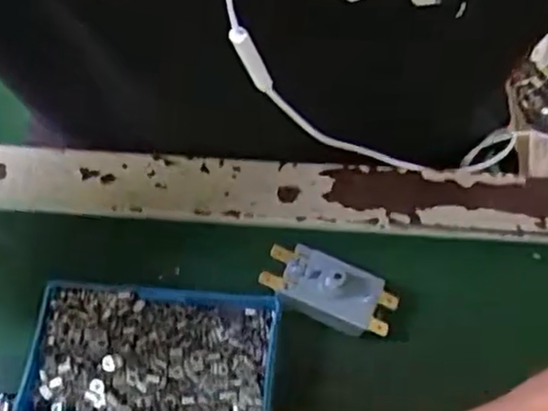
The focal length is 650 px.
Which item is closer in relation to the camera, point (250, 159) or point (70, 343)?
point (70, 343)

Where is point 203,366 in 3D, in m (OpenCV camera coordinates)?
(-0.034, 0.079, 0.310)

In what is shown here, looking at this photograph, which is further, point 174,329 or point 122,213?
point 122,213

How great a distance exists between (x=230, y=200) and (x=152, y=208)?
4.3cm

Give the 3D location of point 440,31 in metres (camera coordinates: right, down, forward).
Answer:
(0.110, -0.112, 0.450)

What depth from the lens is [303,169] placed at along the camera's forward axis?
366 mm

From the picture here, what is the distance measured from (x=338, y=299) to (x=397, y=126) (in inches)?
7.56

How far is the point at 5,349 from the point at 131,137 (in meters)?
0.134

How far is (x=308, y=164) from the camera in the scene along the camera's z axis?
1.201 feet

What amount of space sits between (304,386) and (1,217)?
18.9 centimetres

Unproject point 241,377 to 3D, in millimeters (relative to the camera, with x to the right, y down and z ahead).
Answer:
(-15, 81, 300)

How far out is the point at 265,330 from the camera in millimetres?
316

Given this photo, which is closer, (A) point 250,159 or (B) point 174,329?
(B) point 174,329

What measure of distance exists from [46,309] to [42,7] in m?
0.132

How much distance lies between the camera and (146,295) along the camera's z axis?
0.315m

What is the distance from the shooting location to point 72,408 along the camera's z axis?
0.292 meters

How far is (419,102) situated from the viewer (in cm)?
45.3

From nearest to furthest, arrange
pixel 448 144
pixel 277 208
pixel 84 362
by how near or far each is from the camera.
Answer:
pixel 84 362, pixel 277 208, pixel 448 144

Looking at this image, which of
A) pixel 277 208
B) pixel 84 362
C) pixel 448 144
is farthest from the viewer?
pixel 448 144

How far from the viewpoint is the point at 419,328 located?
0.360 meters

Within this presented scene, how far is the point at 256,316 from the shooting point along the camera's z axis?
1.046ft

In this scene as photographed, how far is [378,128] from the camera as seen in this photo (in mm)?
469

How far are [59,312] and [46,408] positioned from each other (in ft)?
0.150
